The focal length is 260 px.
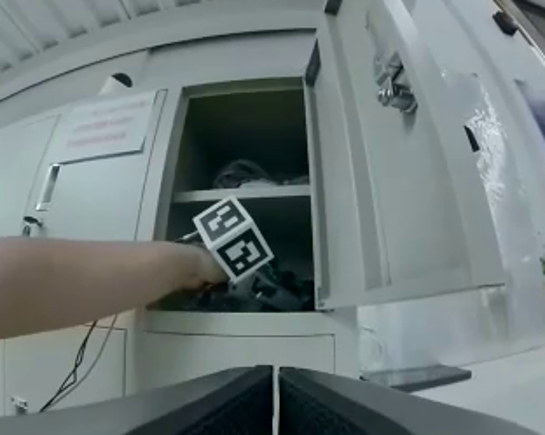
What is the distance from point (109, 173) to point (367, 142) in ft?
1.41

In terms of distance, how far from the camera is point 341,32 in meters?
0.32

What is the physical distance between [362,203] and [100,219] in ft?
1.34

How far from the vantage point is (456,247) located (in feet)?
0.40

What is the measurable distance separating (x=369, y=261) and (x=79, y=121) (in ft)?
2.06

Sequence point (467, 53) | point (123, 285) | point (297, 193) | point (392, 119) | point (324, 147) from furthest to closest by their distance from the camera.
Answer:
point (467, 53), point (297, 193), point (324, 147), point (123, 285), point (392, 119)

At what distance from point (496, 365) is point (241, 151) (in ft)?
2.26

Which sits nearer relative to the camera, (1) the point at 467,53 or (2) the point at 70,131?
(2) the point at 70,131

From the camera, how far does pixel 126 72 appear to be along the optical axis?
4.118 feet

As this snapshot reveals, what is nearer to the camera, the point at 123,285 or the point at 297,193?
the point at 123,285

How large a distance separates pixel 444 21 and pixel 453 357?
6.010 feet

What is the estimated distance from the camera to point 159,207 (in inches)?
16.13

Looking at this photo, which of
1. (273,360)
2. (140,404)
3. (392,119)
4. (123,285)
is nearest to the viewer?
(140,404)

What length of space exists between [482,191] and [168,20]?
1634 mm

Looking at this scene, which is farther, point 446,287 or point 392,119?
point 392,119

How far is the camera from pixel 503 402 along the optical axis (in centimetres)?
25.3

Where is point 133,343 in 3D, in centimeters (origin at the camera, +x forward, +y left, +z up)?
(32.8, 19.8, -17.6)

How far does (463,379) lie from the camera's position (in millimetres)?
281

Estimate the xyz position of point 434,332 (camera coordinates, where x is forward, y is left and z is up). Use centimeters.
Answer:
(35.9, -26.0, -18.4)

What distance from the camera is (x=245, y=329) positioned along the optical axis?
1.065 ft

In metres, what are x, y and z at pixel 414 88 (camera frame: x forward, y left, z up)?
(0.144, -0.088, 0.082)

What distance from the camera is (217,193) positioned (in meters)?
0.46

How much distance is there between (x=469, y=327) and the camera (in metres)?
0.36
